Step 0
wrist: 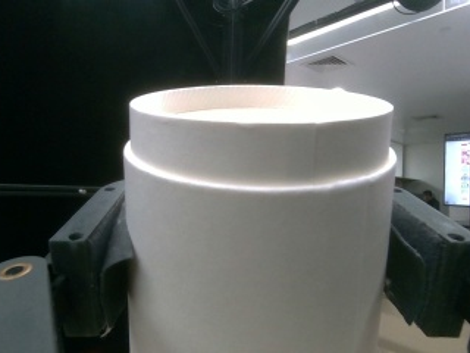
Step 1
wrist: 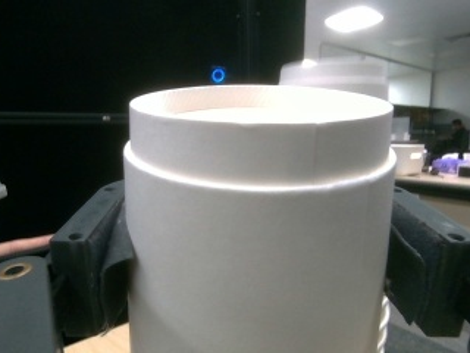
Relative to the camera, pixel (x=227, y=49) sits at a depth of 149.9 centimetres.
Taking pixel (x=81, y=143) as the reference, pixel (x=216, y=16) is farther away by 27.6 centimetres.
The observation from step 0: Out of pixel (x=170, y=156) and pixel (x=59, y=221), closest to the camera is pixel (x=170, y=156).
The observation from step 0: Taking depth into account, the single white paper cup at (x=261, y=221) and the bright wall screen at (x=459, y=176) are 469.0 centimetres apart.
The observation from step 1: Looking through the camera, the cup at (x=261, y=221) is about 5.6 centimetres away.
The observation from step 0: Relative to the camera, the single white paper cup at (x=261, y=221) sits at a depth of 5.7 centimetres.
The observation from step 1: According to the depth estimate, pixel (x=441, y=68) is 454.3 centimetres from the camera.
